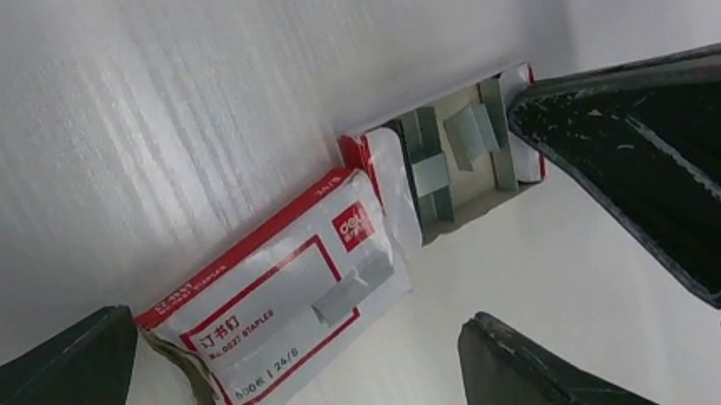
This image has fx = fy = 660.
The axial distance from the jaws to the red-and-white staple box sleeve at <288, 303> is 0.012m.
